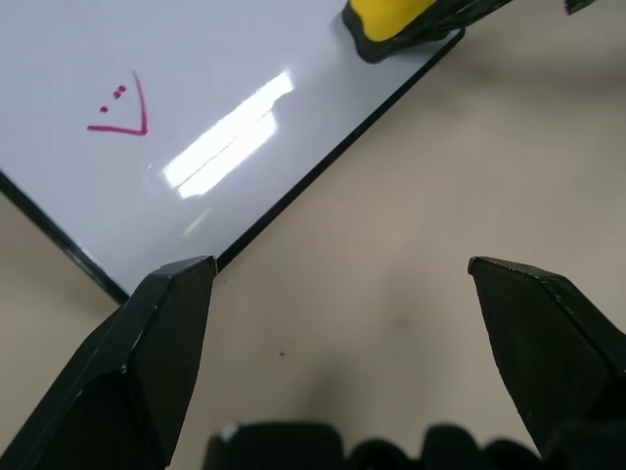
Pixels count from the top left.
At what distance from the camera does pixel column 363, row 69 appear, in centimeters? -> 20.9 centimeters
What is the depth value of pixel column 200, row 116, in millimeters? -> 167 millimeters
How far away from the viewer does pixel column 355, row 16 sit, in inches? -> 8.0 inches
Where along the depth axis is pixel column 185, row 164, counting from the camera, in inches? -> 6.4 inches
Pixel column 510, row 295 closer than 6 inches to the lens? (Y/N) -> Y
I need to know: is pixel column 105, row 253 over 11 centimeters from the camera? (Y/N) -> Y
